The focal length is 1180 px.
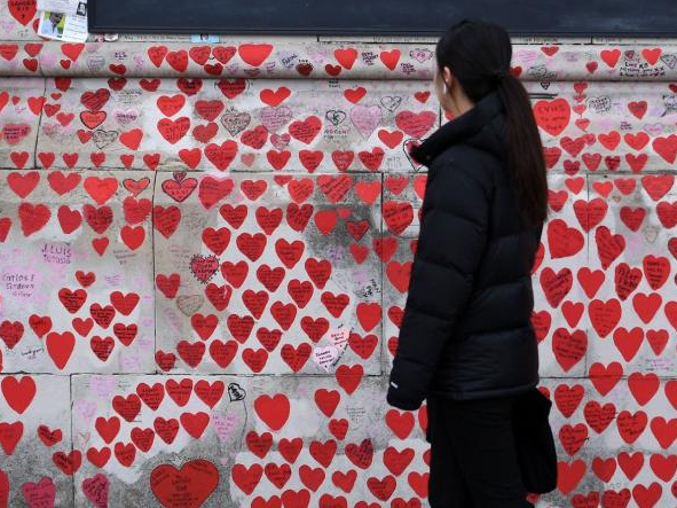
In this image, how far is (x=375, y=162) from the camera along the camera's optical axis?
4620 mm

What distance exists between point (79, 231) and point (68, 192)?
6.3 inches

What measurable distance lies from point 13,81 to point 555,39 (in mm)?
2186

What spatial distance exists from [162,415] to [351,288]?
2.90ft

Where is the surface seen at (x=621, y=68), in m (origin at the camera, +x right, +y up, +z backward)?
(1.12, 0.74, -4.61)

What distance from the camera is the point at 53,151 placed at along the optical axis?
476cm

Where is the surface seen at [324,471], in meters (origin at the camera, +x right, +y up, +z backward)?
(-0.05, -0.85, -4.62)

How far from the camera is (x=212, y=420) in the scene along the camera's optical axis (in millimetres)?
4646

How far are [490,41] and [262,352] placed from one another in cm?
174

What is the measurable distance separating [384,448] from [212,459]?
2.19 feet

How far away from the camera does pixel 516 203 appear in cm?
342

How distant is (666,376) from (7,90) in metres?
2.85

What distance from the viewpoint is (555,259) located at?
4.48 metres

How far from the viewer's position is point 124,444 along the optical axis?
4.69 m

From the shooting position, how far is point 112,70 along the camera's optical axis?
483 centimetres

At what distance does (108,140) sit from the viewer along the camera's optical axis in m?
4.77

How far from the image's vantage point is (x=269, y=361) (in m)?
4.63

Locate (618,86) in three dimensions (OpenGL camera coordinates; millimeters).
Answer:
(1116, 670, -4639)
